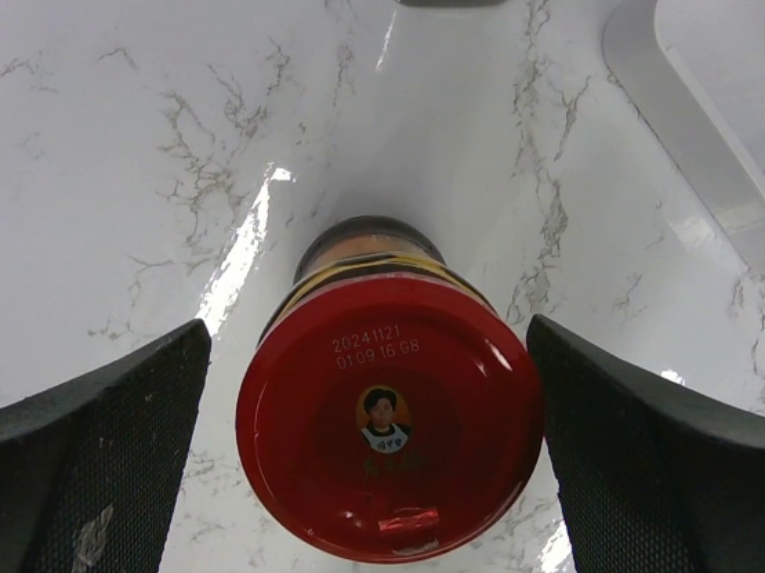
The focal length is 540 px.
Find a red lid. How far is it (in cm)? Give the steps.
Position in the image: (392, 409)
Edge pixels: (283, 525), (494, 314)
Size in the image = √((494 - 283)² + (525 - 314)²) = 298 px
Physical size ≈ 6.4 cm
Depth = focal length × physical size / size in the image = 540 × 6.4 / 298 = 11.6 cm
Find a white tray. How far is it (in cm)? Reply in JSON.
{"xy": [696, 43], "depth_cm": 22.8}
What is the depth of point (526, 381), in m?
0.112
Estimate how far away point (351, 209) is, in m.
0.240
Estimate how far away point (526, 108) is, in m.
0.234
